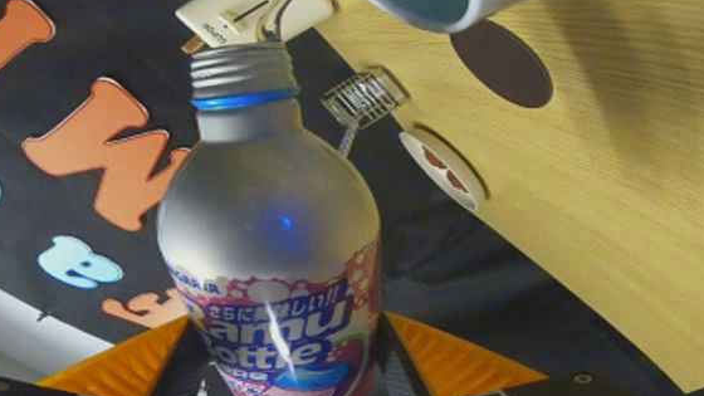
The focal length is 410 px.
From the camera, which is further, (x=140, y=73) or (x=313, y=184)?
(x=140, y=73)

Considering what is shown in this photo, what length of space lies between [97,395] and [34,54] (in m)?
0.90

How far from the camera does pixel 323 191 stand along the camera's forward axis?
10.5cm

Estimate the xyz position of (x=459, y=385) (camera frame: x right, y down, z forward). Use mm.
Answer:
(32, 59, 101)

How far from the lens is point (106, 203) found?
91.4 centimetres

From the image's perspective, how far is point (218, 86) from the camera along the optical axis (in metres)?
0.10

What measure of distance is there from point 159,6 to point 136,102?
0.819 ft

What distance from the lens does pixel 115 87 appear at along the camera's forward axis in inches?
29.37

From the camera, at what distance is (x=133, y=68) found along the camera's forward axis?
2.422ft

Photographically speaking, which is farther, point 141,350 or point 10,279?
point 10,279

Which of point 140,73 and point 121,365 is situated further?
point 140,73

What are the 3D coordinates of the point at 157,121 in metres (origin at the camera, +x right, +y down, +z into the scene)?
(-0.433, -0.198, 0.837)

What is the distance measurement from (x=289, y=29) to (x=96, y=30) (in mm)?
500

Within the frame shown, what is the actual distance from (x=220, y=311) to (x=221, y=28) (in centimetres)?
42.9

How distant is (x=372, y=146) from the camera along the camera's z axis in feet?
3.52

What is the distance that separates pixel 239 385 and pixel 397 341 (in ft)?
0.19

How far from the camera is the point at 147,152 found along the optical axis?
2.869 feet

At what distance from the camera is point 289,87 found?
0.10 m

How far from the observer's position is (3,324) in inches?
48.74

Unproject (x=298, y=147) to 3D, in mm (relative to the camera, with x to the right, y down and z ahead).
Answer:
(-14, -15, 106)

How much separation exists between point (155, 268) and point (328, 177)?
1182mm
